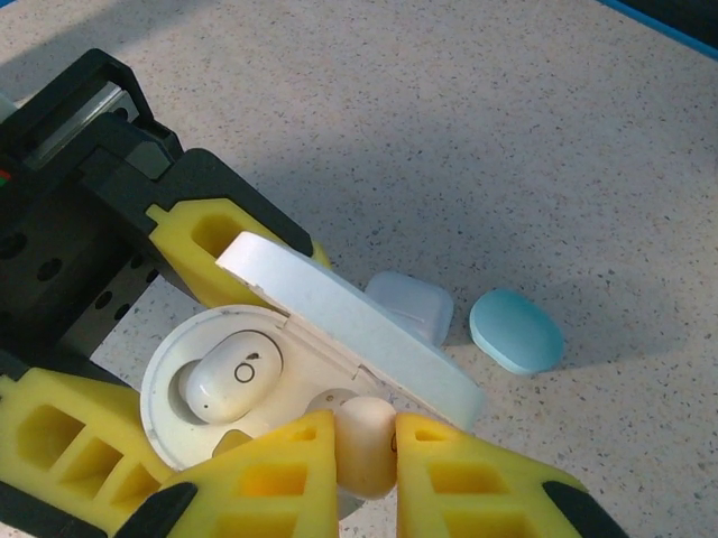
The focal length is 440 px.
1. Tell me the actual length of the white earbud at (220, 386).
0.02 m.
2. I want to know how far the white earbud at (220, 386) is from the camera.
0.09 m.
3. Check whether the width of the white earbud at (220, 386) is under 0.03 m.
Yes.
